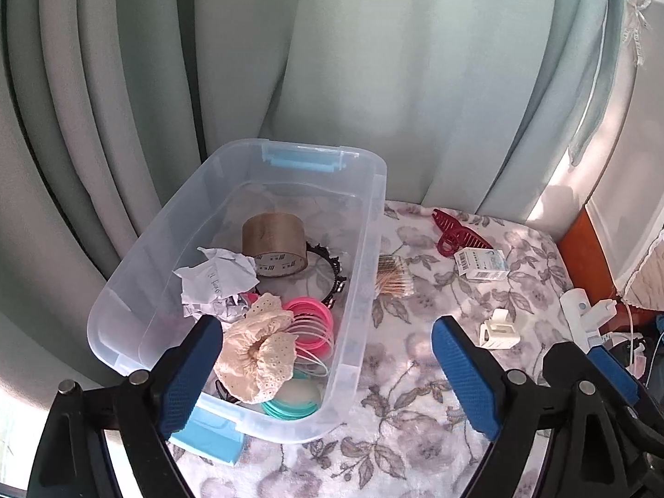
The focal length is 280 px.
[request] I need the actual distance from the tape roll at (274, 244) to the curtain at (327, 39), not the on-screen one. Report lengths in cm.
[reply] 27.5 cm
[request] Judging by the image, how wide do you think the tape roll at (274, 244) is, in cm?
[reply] 8.2 cm
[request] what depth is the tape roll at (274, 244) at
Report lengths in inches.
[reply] 13.5 in
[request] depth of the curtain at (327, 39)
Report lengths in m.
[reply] 0.300 m
